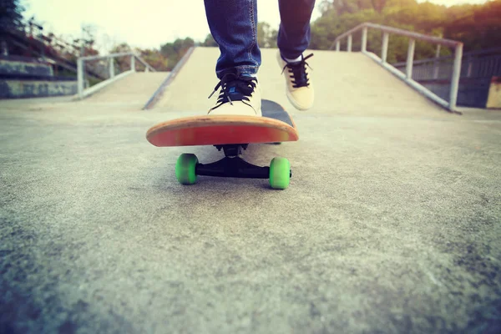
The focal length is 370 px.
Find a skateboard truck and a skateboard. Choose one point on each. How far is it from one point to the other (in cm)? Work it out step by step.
Skateboard truck: pixel (233, 168), depth ≈ 59.8 cm
Skateboard: pixel (230, 143), depth ≈ 56.8 cm
Difference across the image ≈ 3.9 cm
Depth difference = 59.8 − 56.8 = 3.0 cm
Total distance = √(difference across the image² + depth difference²) = √(3.9² + 3.0²) = 4.9 cm
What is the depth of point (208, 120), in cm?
49.0
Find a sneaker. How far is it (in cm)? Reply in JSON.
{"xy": [298, 82], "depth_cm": 94.0}
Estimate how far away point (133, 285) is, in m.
0.35
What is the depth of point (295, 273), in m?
0.37
